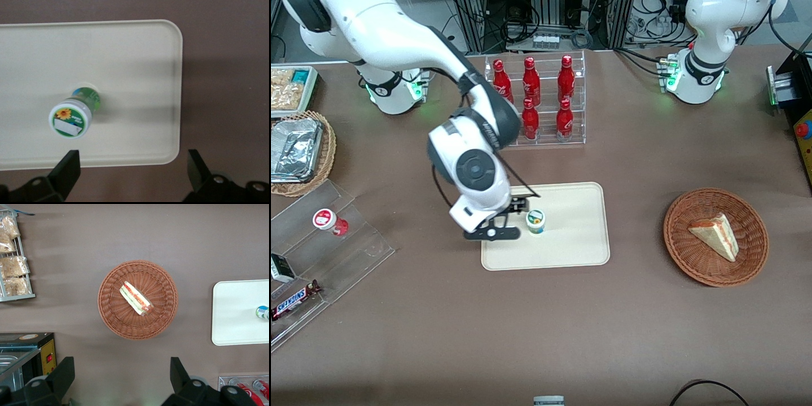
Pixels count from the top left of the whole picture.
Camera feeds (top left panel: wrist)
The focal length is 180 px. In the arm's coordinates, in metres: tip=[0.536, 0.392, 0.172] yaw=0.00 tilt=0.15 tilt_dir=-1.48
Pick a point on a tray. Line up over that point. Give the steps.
Tray: pixel (134, 68)
Going straight down, the gripper lands at: (139, 89)
Gap right in the picture ≈ -0.007 m
Gap up in the picture ≈ 0.039 m
Picture right, in the arm's axes = (cos(yaw), sin(yaw)) = (cos(0.00), sin(0.00)) = (1.000, 0.000)
Picture up, in the arm's axes = (-sin(yaw), cos(yaw)) = (0.000, 1.000)
Move = gap right × picture right + gap up × picture up = -0.007 × (1.000, 0.000) + 0.039 × (0.000, 1.000) = (-0.007, 0.039) m
Target = tip + move = (0.536, 0.392) + (-0.007, 0.039) = (0.529, 0.431) m
Distance to move = √((-0.007)² + 0.039²) = 0.040 m
Lined up before the move (within 0.02 m)? 0.040 ≥ 0.02, so no
